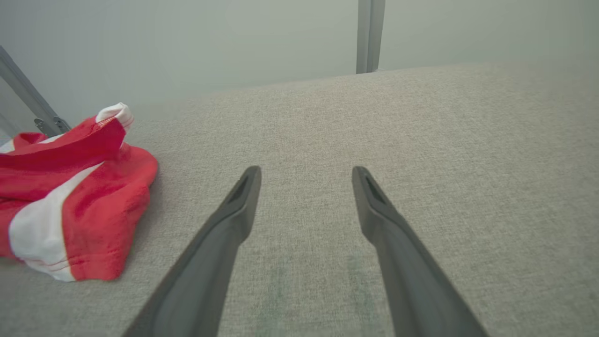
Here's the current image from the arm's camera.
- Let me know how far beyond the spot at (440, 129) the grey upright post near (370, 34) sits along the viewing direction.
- 338 millimeters
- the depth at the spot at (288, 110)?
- 277 millimeters
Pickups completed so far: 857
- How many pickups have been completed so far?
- So far, 857 pickups have been completed.
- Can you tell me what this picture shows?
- A gripper's two dark fingers reach over a plain grey-beige surface, with a crumpled red and white cloth lying at the left and a pale wall behind.
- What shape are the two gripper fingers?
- Long and narrow with rounded tips
